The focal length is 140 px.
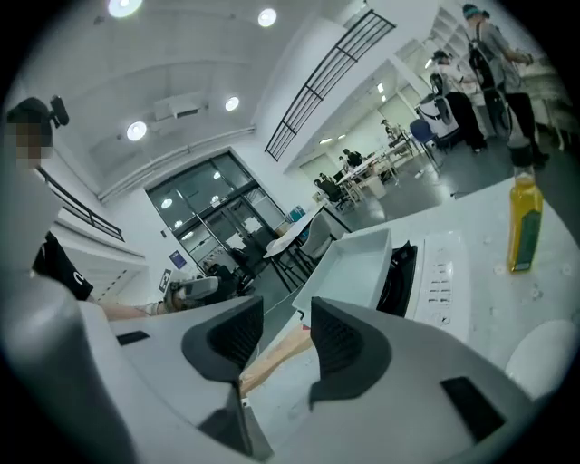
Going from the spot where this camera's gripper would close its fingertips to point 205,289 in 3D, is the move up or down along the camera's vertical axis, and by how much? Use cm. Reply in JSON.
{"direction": "down", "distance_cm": 3.9}

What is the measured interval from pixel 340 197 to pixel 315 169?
2.89 m

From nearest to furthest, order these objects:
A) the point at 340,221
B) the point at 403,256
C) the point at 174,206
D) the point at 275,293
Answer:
the point at 403,256
the point at 340,221
the point at 275,293
the point at 174,206

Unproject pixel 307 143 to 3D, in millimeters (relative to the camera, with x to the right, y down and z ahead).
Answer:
(643, -3007, 4249)

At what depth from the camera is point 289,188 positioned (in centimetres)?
525.2

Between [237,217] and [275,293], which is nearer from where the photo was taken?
[275,293]

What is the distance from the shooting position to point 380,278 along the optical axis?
0.19 metres

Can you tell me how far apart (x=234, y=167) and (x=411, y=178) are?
5505 mm

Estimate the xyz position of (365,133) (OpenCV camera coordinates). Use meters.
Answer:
(2.593, -3.290, 3.719)

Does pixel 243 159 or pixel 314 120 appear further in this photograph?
pixel 243 159

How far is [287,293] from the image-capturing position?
2.33 metres

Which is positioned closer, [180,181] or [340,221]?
[340,221]

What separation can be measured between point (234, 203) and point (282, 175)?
86.94 inches

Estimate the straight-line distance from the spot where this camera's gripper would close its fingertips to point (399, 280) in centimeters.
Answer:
24.6

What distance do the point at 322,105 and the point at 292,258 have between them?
175.19 inches

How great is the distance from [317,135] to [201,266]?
5525 mm

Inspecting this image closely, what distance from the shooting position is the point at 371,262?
0.26 metres

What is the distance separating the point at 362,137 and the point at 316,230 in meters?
4.65

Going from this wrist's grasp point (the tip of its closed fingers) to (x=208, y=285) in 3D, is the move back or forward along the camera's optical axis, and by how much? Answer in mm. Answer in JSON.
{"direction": "forward", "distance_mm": 80}

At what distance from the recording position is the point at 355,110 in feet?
10.70

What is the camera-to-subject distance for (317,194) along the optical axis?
5269mm

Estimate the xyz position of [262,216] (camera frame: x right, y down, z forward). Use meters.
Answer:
(-0.968, -0.533, 4.910)

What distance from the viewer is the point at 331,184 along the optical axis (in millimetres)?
3256

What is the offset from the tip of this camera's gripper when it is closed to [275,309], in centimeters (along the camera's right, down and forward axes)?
(-23.1, 129.0, 204.2)

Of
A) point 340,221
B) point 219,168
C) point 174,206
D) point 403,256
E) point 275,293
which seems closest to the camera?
point 403,256

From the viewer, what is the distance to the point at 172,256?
302.7 cm

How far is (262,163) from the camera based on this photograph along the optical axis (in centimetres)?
503.1
